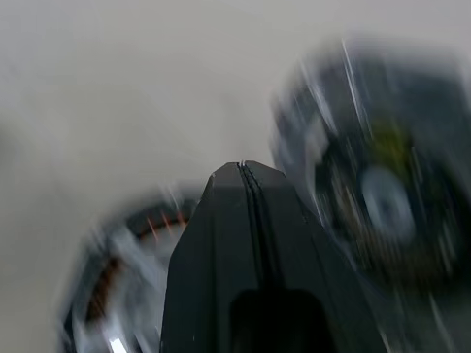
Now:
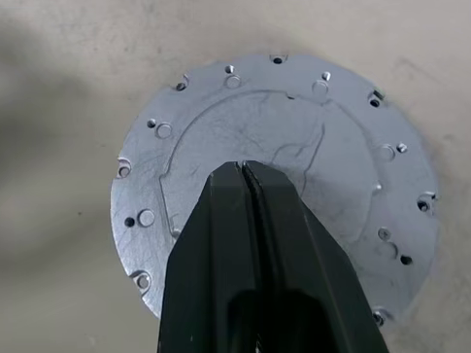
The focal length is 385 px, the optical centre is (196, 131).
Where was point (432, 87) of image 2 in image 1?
hidden
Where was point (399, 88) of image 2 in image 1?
hidden
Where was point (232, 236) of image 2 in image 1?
on the gripper
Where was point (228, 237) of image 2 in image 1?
on the gripper
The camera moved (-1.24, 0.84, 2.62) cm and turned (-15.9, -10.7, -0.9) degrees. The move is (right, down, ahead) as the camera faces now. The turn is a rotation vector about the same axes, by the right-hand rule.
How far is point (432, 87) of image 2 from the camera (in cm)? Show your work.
Same point in image 1: hidden, so can't triangulate
Depth by eye ~ 14.8 cm
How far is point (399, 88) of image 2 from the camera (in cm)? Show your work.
Same point in image 1: hidden, so can't triangulate
Depth by eye ~ 15.0 cm
